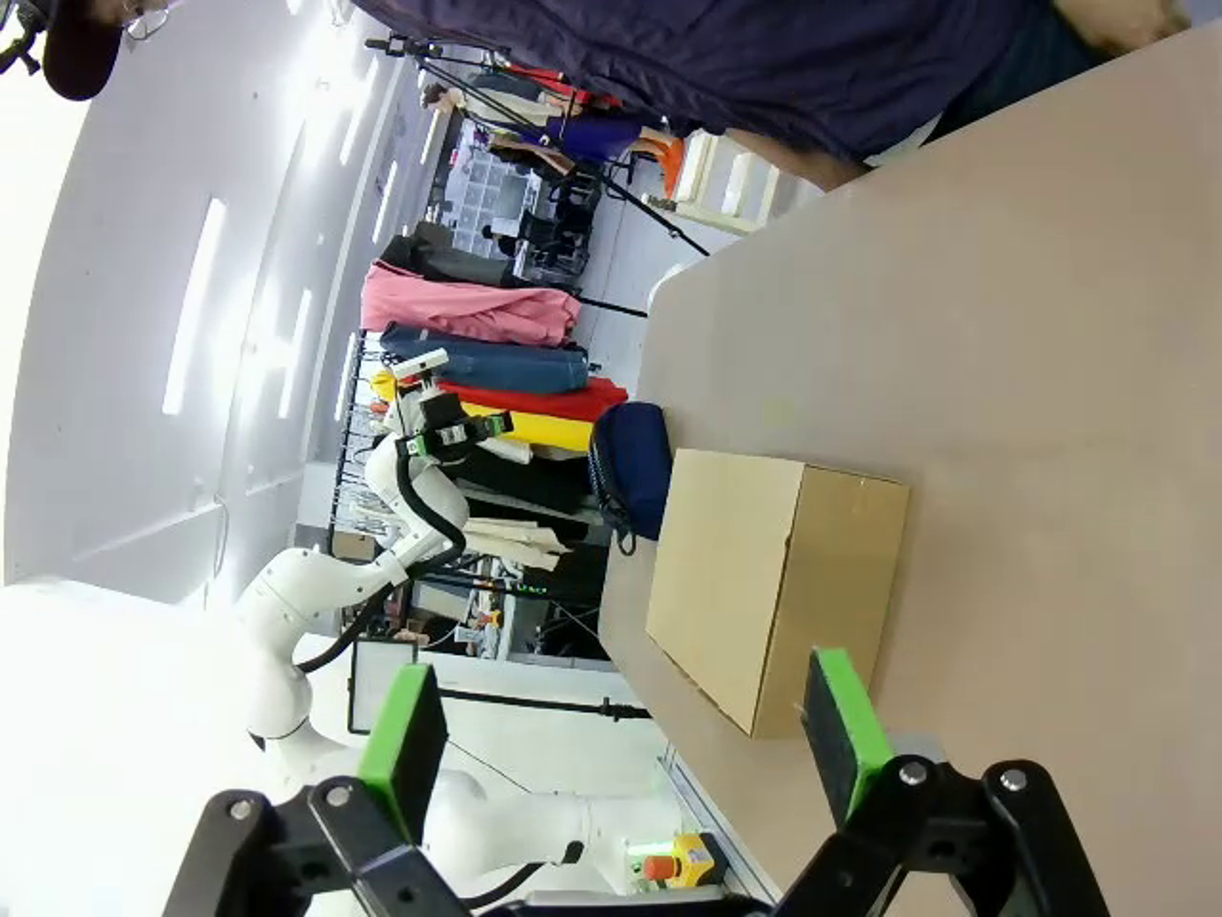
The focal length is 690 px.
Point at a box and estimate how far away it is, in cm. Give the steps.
Location: (778, 549)
Endpoints: (742, 726), (796, 464)
Apparent size = sqrt((796 - 742)**2 + (726 - 464)**2) = 268 px
Real size ~ 17.5 cm
Distance = focal length * real size / apparent size = 690 * 17.5 / 268 = 45.1 cm
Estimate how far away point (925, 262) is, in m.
0.44
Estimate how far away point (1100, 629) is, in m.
0.27
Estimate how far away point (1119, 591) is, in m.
0.26
